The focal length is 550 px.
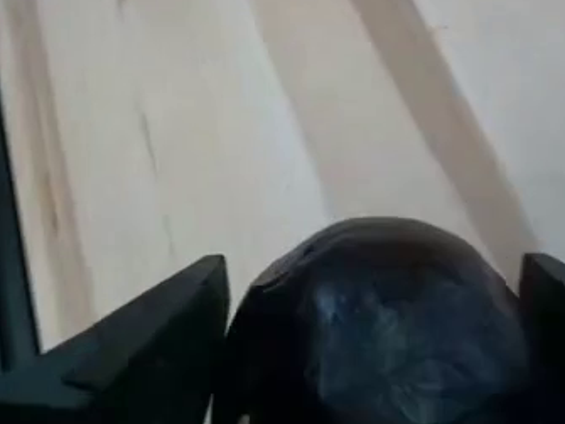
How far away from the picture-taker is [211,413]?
0.094 metres

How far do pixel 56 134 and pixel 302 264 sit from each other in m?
0.134

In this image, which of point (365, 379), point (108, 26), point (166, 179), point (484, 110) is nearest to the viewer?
point (365, 379)

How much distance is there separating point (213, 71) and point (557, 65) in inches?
3.84

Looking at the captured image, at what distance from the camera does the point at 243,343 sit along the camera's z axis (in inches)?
3.50

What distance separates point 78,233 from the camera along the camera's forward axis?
0.579 ft

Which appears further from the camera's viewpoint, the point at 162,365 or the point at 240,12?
the point at 240,12

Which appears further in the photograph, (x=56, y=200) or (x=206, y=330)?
(x=56, y=200)

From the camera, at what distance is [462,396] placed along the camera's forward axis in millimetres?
71

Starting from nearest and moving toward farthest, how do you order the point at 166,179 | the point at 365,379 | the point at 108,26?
1. the point at 365,379
2. the point at 166,179
3. the point at 108,26

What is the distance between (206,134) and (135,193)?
0.094 feet

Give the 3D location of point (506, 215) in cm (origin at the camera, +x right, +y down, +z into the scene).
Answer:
(5.3, 0.1, 12.6)

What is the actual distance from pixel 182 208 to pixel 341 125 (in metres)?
0.052

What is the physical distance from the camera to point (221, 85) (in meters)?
0.167

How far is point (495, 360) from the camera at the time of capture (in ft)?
0.241

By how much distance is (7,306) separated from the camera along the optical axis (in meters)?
0.181

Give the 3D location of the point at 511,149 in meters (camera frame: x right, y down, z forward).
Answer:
(0.056, -0.015, 0.129)

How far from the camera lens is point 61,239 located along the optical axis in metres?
0.179

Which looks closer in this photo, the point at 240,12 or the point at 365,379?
the point at 365,379

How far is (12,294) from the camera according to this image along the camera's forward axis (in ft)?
0.593

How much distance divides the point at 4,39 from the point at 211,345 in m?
0.172

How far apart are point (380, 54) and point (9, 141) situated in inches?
5.25

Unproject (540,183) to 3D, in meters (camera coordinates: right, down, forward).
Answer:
(0.061, -0.007, 0.125)
